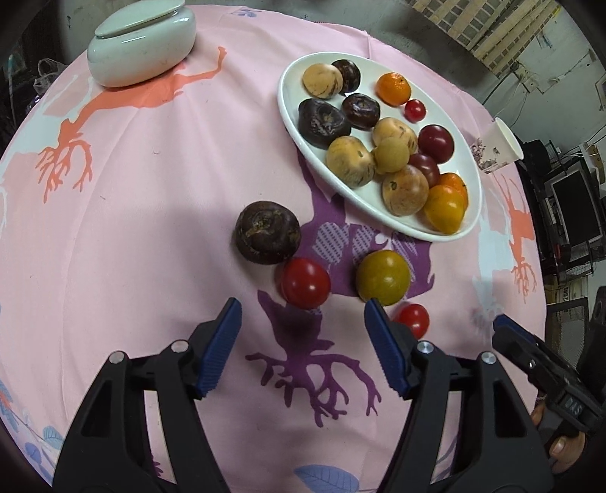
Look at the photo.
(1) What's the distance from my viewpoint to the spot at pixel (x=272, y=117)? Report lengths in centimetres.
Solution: About 19.2 centimetres.
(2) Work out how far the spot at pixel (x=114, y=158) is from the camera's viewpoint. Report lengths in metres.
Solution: About 0.136 metres.
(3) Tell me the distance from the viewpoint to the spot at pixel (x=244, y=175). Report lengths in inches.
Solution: About 6.6 inches.
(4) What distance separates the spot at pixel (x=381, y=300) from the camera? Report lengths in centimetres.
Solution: About 14.5 centimetres.
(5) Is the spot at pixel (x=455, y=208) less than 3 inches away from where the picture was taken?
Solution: No.
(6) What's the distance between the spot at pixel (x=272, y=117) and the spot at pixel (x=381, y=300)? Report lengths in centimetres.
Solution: About 17.9 centimetres.
